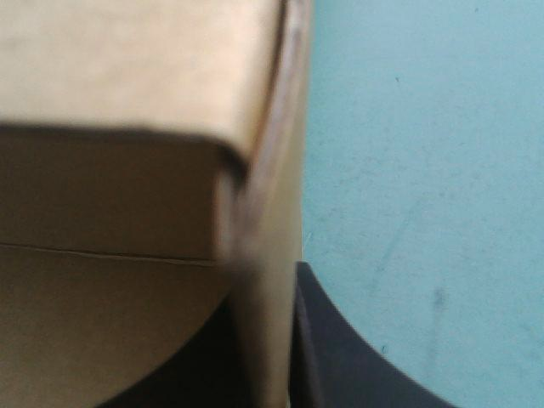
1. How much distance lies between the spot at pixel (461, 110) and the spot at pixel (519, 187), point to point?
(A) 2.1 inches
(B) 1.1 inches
A
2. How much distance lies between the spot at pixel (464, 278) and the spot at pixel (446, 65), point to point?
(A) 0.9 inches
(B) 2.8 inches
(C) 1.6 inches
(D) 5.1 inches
D
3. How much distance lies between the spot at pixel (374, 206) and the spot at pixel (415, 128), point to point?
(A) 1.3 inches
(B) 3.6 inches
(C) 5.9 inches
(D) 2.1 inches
D
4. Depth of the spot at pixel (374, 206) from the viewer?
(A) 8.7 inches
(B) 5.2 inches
A
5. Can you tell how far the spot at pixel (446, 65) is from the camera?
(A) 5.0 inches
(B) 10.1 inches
B
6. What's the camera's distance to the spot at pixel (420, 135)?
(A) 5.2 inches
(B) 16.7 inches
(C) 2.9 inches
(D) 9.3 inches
D
